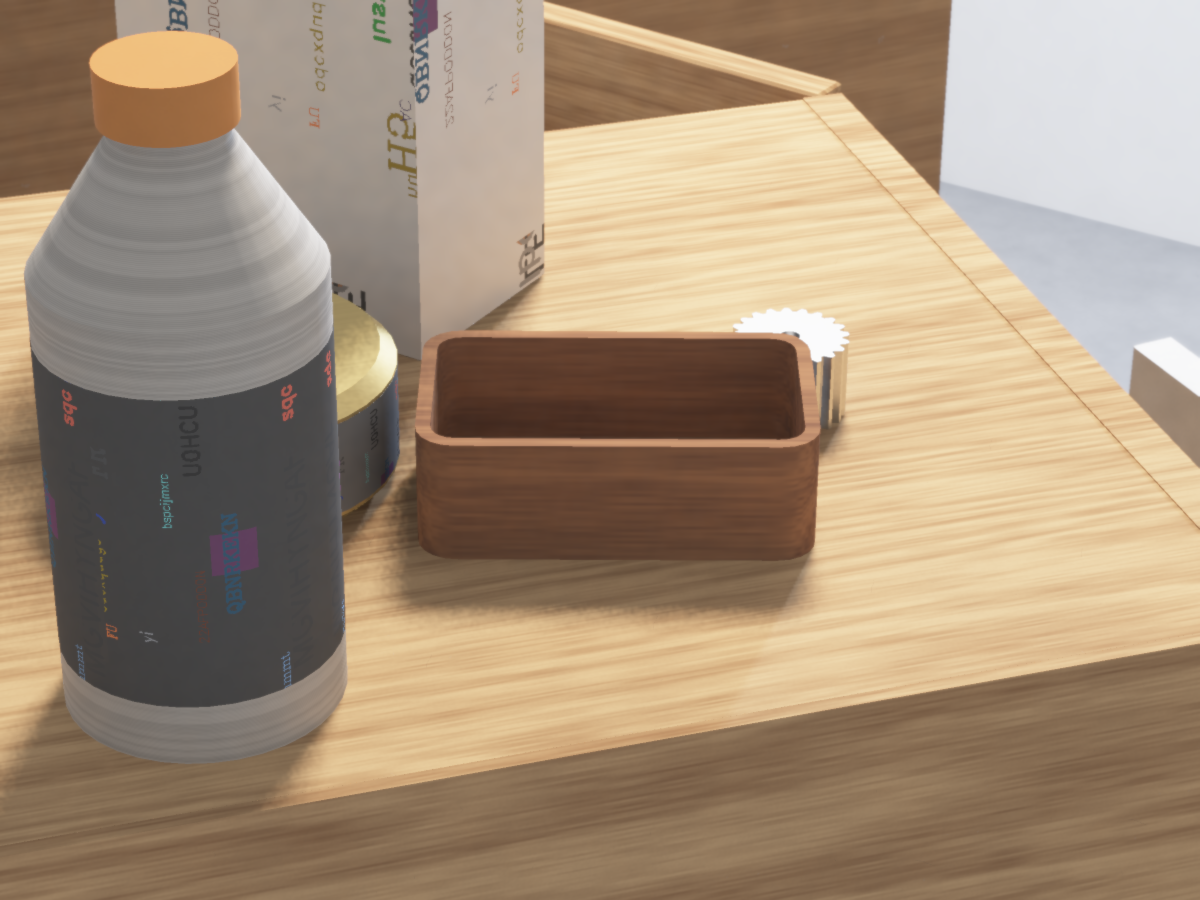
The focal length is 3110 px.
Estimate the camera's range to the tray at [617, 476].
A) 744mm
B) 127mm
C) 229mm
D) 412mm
A) 744mm
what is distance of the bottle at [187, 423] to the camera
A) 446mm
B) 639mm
B) 639mm
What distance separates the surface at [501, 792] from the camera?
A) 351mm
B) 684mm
B) 684mm
